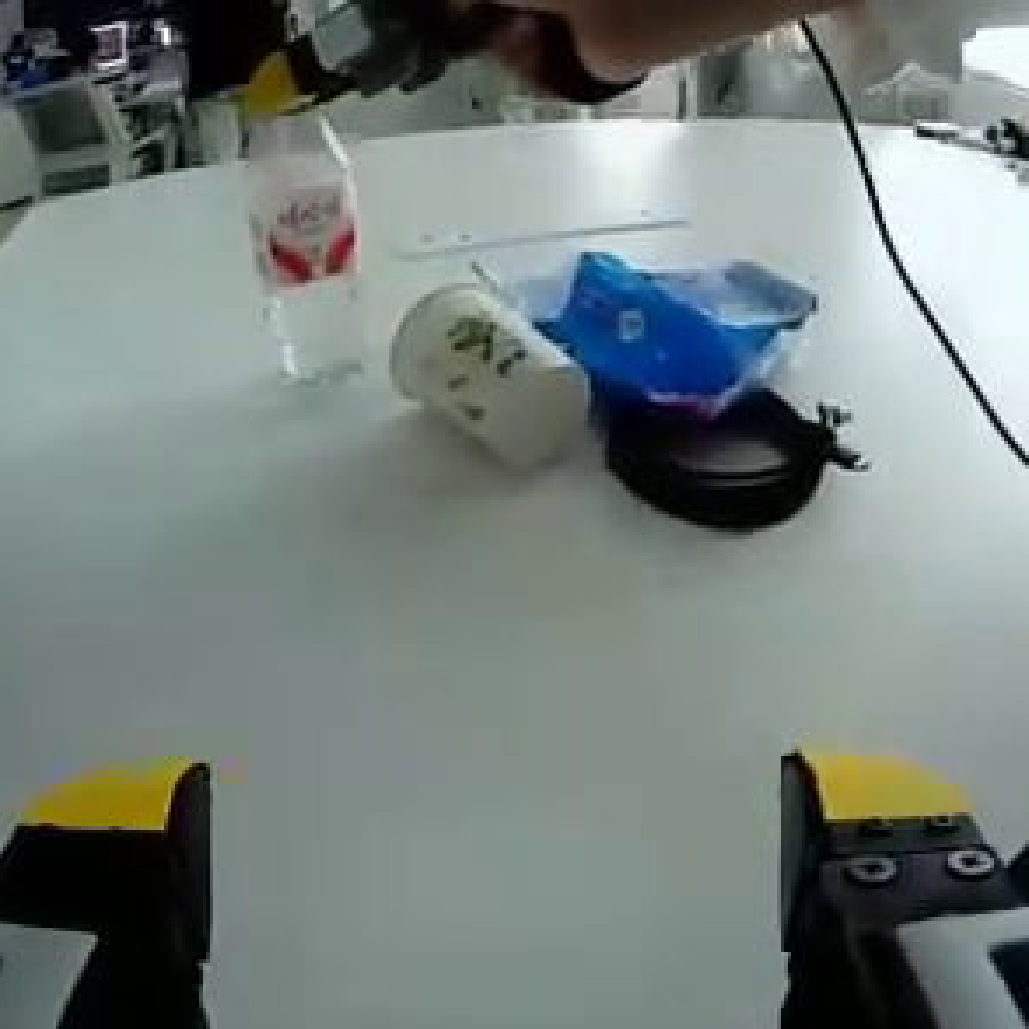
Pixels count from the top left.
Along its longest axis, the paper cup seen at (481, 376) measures 10.5 centimeters.
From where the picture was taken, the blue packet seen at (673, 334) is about 38.2 centimeters away.
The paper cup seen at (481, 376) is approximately 5.8 centimeters in width.
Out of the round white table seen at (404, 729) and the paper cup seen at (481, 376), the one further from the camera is the paper cup.
